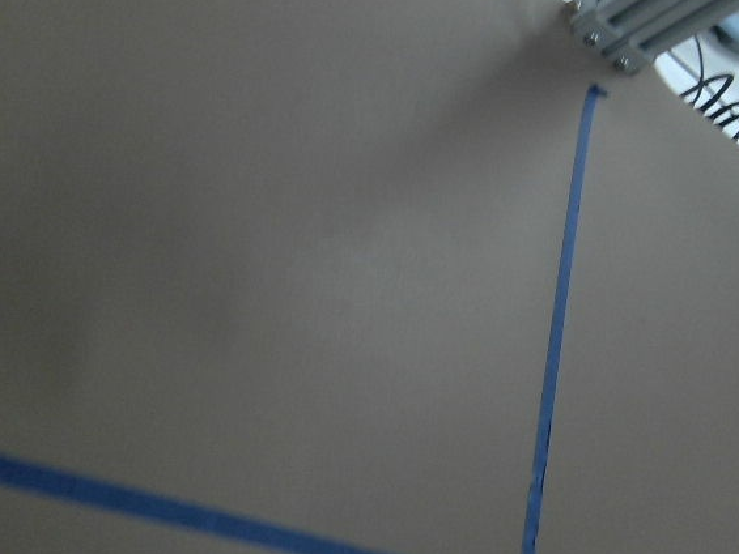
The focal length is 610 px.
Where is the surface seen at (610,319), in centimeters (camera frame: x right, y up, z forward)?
(14.2, -2.5, 35.7)

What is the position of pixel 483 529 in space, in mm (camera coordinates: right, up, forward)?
(55, -123, 295)

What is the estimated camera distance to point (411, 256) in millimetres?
300

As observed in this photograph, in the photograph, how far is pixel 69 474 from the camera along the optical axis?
219mm

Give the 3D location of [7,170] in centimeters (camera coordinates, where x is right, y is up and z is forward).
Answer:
(-13.4, 3.9, 22.6)

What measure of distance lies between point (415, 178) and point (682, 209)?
0.209 meters

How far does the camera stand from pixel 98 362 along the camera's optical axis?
0.229 m

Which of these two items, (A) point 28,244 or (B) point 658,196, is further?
(B) point 658,196

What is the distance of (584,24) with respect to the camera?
0.388 meters

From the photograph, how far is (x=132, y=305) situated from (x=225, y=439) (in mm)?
65

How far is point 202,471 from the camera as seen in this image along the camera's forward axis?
0.240 m

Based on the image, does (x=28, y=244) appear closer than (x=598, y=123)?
Yes

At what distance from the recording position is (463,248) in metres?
0.316

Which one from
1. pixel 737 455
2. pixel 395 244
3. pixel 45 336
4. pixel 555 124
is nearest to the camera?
pixel 45 336

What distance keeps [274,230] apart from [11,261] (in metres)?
0.101

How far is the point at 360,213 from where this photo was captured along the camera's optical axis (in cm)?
29.1

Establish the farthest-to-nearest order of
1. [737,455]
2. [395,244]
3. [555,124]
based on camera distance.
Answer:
1. [737,455]
2. [555,124]
3. [395,244]

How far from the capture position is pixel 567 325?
0.341m

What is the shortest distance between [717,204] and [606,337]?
153 mm

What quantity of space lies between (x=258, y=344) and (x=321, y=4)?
6.70 inches

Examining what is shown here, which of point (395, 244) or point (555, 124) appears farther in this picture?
point (555, 124)

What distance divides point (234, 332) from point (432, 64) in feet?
0.588

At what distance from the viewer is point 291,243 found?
271mm
